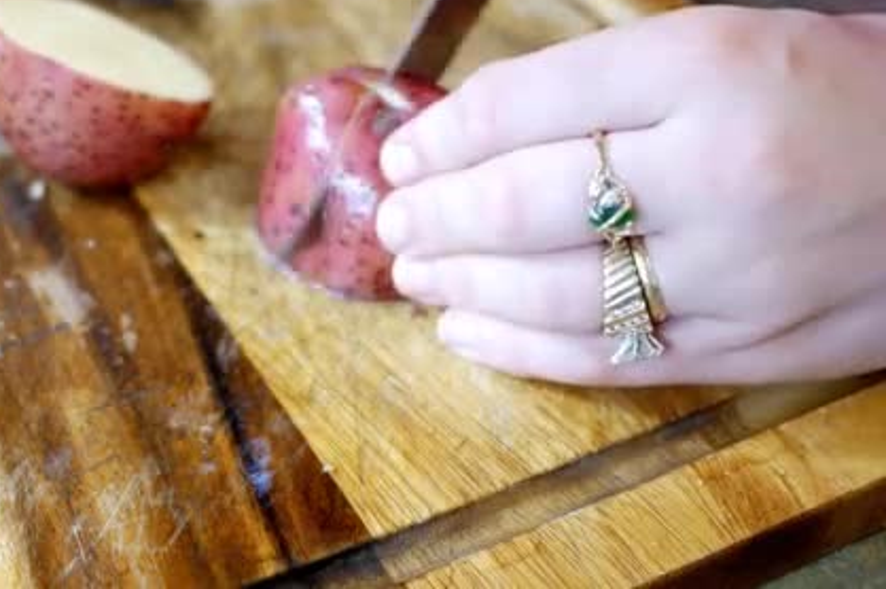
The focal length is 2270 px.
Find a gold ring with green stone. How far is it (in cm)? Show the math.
Position in the image: (609, 200)
Endpoints: (596, 132), (615, 240)
Size in pixels = √((615 - 596)² + (240 - 132)²) = 110 px
Actual size ≈ 2.1 cm
Depth = focal length × actual size / size in pixels = 2270 × 2.1 / 110 = 43.3 cm
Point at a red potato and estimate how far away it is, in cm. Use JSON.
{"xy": [83, 90], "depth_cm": 52.6}
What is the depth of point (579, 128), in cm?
44.7
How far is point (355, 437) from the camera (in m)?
0.483
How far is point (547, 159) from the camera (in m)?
0.449
